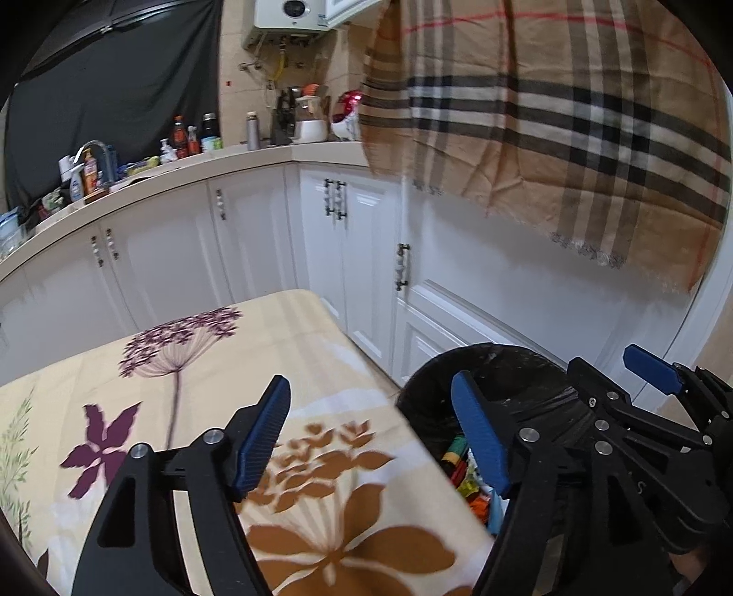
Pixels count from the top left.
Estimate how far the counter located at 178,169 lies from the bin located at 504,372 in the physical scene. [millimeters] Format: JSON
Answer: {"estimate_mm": 1028}
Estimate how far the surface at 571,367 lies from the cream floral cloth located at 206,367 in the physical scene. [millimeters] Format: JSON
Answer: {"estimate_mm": 299}
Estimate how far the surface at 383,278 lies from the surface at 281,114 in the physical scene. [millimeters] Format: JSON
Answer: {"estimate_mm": 1013}
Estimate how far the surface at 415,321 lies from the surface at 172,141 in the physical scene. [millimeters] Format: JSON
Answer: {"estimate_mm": 1473}
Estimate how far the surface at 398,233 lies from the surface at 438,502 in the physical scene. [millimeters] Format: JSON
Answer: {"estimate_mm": 566}
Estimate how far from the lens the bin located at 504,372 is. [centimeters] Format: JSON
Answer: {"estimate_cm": 36.7}
